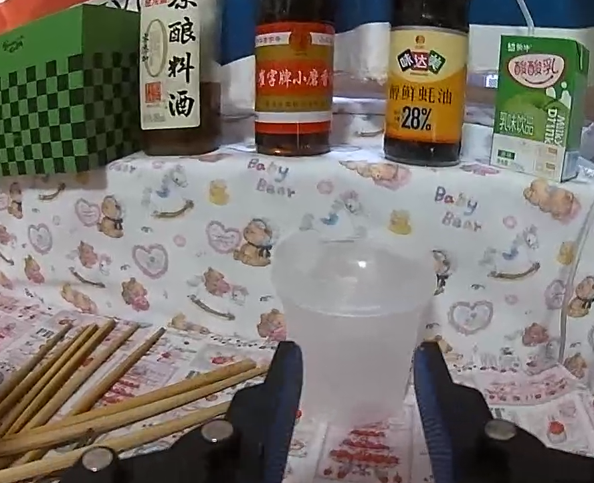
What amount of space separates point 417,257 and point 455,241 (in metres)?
0.029

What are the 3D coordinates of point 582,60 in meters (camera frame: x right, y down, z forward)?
(0.198, -0.133, 0.219)

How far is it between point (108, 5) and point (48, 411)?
0.407 m

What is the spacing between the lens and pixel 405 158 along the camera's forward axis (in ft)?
0.912

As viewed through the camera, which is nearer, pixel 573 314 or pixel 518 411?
pixel 518 411

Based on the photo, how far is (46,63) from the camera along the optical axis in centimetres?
25.9

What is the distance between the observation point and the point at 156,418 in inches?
9.46

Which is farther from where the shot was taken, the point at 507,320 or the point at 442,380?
the point at 507,320

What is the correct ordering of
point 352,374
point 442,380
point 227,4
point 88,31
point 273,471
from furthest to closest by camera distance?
point 227,4 > point 88,31 > point 352,374 > point 442,380 > point 273,471

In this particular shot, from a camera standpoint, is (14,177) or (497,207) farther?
(14,177)

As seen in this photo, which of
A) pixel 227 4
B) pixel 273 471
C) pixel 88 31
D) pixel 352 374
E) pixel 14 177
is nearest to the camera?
pixel 273 471

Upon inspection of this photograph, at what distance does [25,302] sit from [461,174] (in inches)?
17.46

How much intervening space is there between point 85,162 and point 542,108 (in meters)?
0.344

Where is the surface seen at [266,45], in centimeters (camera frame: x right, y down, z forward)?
(-2.6, -14.4, 27.9)

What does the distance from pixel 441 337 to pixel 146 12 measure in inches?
14.05

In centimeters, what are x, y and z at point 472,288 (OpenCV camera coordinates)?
(12.8, 3.5, 28.0)

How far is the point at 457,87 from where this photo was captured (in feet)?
0.829

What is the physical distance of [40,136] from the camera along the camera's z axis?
284 millimetres

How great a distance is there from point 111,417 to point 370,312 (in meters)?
0.181

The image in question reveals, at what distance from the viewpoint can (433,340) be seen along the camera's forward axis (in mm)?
303

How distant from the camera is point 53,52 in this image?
0.255 meters

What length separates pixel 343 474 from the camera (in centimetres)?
19.8

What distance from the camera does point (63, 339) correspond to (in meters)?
0.320
